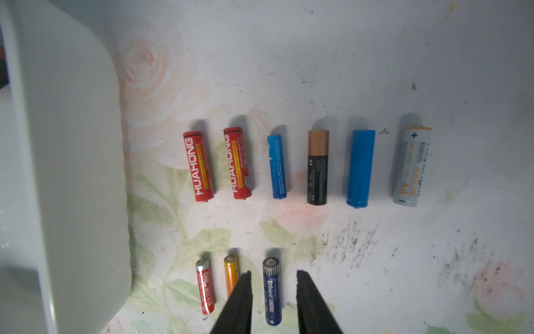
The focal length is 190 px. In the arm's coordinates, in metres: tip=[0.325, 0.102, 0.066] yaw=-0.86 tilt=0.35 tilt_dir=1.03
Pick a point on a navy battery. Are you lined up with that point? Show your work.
Navy battery: at (271, 265)
Where the gripper would land: (276, 230)
Offset right in the picture ~ -0.003 m
Offset up in the picture ~ -0.024 m
Picture right, in the arm's axes = (cos(yaw), sin(yaw)) = (cos(-0.86), sin(-0.86)) = (0.652, -0.758)
Picture up, in the arm's axes = (-sin(yaw), cos(yaw)) = (0.758, 0.652)
Move = offset right * picture right + offset up * picture up = -0.003 * (0.652, -0.758) + (-0.024) * (0.758, 0.652) = (-0.020, -0.013) m
Goal = tip + move = (0.325, 0.102) + (-0.020, -0.013) = (0.305, 0.089) m
Distance to move = sqrt((-0.020)**2 + (-0.013)**2) = 0.024 m
Lined up (within 0.02 m)? 0.024 >= 0.02, so no
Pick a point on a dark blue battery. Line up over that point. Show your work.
Dark blue battery: at (362, 136)
Where the gripper would land: (276, 230)
Offset right in the picture ~ 0.055 m
Offset up in the picture ~ 0.069 m
Picture right, in the arm's axes = (cos(yaw), sin(yaw)) = (cos(-0.86), sin(-0.86)) = (0.652, -0.758)
Picture up, in the arm's axes = (-sin(yaw), cos(yaw)) = (0.758, 0.652)
Move = offset right * picture right + offset up * picture up = 0.055 * (0.652, -0.758) + 0.069 * (0.758, 0.652) = (0.088, 0.003) m
Goal = tip + move = (0.325, 0.102) + (0.088, 0.003) = (0.413, 0.105) m
Distance to move = sqrt(0.088**2 + 0.003**2) = 0.088 m
Lined up before moving (within 0.02 m)? 0.088 >= 0.02, so no
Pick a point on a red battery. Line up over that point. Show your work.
Red battery: at (236, 156)
Where the gripper would land: (276, 230)
Offset right in the picture ~ -0.028 m
Offset up in the picture ~ 0.055 m
Picture right, in the arm's axes = (cos(yaw), sin(yaw)) = (cos(-0.86), sin(-0.86)) = (0.652, -0.758)
Picture up, in the arm's axes = (-sin(yaw), cos(yaw)) = (0.758, 0.652)
Move = offset right * picture right + offset up * picture up = -0.028 * (0.652, -0.758) + 0.055 * (0.758, 0.652) = (0.023, 0.057) m
Goal = tip + move = (0.325, 0.102) + (0.023, 0.057) = (0.348, 0.159) m
Distance to move = sqrt(0.023**2 + 0.057**2) = 0.061 m
Lined up before moving (within 0.02 m)? 0.061 >= 0.02, so no
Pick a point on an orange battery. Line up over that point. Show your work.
Orange battery: at (230, 260)
Where the gripper would land: (276, 230)
Offset right in the picture ~ -0.036 m
Offset up in the picture ~ -0.023 m
Picture right, in the arm's axes = (cos(yaw), sin(yaw)) = (cos(-0.86), sin(-0.86)) = (0.652, -0.758)
Picture up, in the arm's axes = (-sin(yaw), cos(yaw)) = (0.758, 0.652)
Move = offset right * picture right + offset up * picture up = -0.036 * (0.652, -0.758) + (-0.023) * (0.758, 0.652) = (-0.041, 0.012) m
Goal = tip + move = (0.325, 0.102) + (-0.041, 0.012) = (0.284, 0.114) m
Distance to move = sqrt((-0.041)**2 + 0.012**2) = 0.043 m
Lined up before moving (within 0.02 m)? 0.043 >= 0.02, so no
